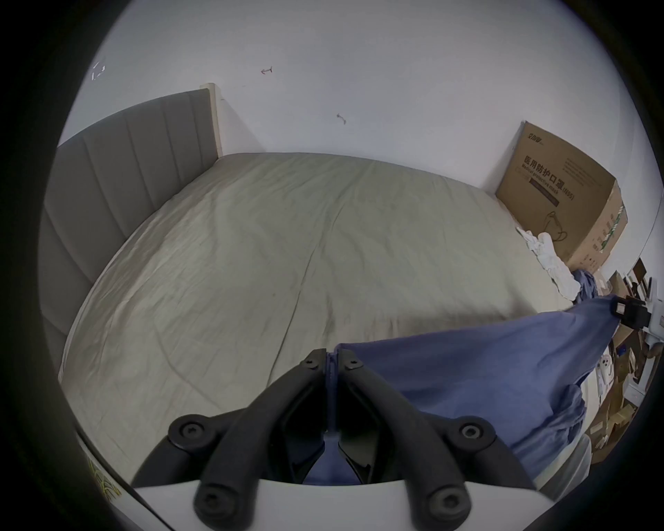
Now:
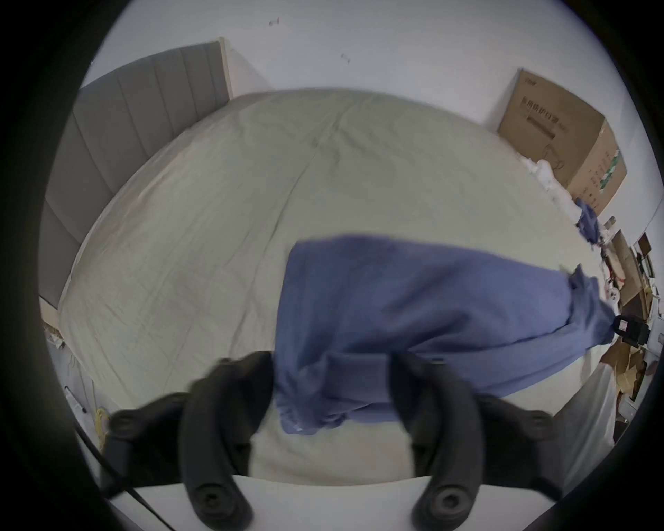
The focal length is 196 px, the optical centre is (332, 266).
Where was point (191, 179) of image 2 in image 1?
[162, 320]
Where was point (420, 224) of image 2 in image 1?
hidden
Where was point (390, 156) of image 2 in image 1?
[383, 307]
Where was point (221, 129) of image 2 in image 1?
[196, 223]
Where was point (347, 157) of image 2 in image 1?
[331, 319]
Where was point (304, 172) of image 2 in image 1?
[282, 350]
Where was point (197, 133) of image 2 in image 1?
[173, 220]
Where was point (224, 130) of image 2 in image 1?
[199, 228]
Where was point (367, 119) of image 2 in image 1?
[361, 223]
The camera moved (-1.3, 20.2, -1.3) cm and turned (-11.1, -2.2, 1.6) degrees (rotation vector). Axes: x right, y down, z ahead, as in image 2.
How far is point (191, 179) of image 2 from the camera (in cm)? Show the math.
Match in image 1: (162, 320)
Lens distortion: too large to triangulate
Depth ≈ 26.8 cm
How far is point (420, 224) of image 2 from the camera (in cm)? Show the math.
Match in image 1: hidden, so can't triangulate
Depth ≈ 22.5 cm
